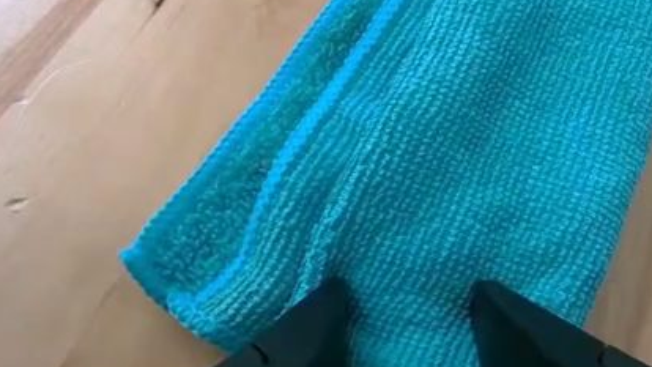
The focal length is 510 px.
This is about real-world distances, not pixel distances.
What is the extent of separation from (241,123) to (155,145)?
21mm

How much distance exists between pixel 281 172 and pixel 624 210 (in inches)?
3.14

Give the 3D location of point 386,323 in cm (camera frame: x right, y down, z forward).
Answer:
(1.3, 2.9, 10.4)

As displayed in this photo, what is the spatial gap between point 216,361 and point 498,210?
0.227 feet

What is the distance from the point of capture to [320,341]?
0.242 feet

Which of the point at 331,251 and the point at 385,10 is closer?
the point at 331,251

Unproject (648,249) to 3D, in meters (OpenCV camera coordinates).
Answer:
(0.081, 0.016, 0.120)

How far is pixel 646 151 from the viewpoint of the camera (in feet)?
0.390

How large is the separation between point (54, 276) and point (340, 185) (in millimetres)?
63

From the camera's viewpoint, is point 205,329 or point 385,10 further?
point 385,10

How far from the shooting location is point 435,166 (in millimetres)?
113

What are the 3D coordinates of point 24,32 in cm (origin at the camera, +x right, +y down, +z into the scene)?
(-7.1, -3.6, 13.0)

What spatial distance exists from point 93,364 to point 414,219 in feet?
0.237

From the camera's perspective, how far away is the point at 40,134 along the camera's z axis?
4.76 inches

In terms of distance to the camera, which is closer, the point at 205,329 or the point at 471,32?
the point at 205,329

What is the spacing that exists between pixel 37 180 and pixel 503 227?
0.339ft

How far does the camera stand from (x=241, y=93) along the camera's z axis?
0.419ft

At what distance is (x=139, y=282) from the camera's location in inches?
4.19

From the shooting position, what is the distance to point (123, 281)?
0.111m

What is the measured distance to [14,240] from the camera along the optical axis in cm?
11.2

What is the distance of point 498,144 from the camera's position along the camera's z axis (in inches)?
4.66
